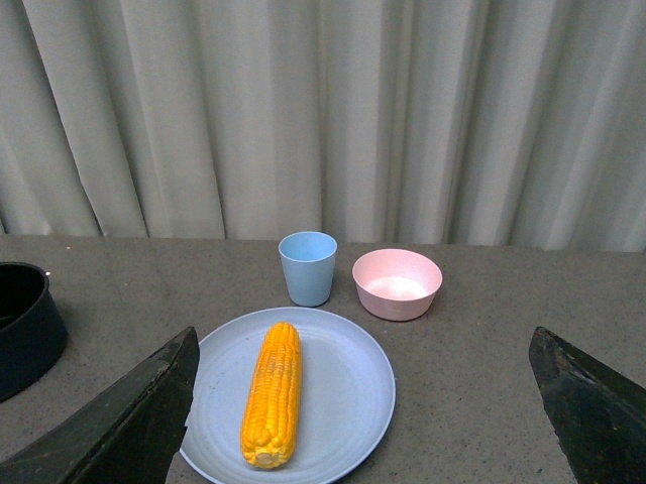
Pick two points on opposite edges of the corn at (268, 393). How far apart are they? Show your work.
Physical size ≈ 4.7 cm
Opposite edges: (249, 392), (299, 397)
Size in the image = √((299 - 249)² + (397 - 392)²) = 50 px
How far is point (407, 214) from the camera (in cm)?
71.1
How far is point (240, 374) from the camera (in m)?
0.445
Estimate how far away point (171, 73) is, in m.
0.565
